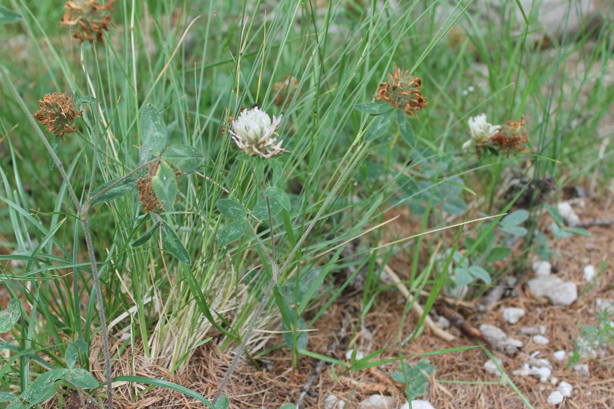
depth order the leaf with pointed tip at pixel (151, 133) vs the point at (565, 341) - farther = point at (565, 341)
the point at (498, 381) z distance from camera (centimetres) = 43.6
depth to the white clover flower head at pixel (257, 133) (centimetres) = 30.8
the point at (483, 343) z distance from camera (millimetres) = 463
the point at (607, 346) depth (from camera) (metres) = 0.450
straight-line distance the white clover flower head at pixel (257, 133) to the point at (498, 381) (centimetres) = 25.6
